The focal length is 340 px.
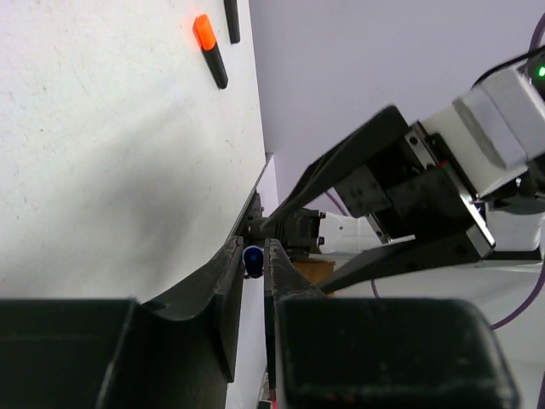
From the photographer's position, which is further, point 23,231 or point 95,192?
point 95,192

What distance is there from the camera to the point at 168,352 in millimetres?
51

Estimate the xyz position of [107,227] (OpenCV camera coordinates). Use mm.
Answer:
(-129, 16, 271)

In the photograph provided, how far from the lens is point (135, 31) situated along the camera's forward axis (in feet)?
0.984

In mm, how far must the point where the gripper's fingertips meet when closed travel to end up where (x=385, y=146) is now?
110

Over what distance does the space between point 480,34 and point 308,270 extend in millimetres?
701

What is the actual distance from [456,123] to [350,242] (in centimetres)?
39.1

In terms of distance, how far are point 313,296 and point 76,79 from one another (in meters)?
0.241

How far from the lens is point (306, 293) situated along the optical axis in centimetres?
8.4

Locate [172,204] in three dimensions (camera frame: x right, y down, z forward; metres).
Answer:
(-0.105, -0.004, 0.374)

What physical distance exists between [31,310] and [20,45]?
226mm

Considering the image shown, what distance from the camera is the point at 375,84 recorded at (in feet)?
2.377

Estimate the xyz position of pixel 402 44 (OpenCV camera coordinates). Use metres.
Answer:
(0.276, -0.330, 0.672)

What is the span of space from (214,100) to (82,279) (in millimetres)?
322

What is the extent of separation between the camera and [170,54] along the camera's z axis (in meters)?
0.361

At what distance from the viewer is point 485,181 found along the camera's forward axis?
0.188 m

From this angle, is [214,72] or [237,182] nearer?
[214,72]

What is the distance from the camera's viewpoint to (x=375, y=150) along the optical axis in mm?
208

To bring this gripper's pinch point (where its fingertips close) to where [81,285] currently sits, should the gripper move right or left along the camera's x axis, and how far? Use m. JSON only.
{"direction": "left", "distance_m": 0.131}

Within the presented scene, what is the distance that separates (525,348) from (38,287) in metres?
1.287

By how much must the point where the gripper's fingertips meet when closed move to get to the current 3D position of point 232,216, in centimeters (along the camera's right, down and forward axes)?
(-5.3, -0.3, 42.7)

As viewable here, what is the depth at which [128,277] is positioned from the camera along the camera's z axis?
300mm

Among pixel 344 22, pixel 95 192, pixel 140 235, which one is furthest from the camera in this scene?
pixel 344 22

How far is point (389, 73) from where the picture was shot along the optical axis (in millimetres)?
706

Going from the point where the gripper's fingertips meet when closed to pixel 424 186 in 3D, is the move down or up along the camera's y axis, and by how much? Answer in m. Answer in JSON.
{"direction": "up", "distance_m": 0.030}

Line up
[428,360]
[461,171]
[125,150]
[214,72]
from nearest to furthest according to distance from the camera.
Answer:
[428,360] → [461,171] → [125,150] → [214,72]

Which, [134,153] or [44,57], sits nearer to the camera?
[44,57]
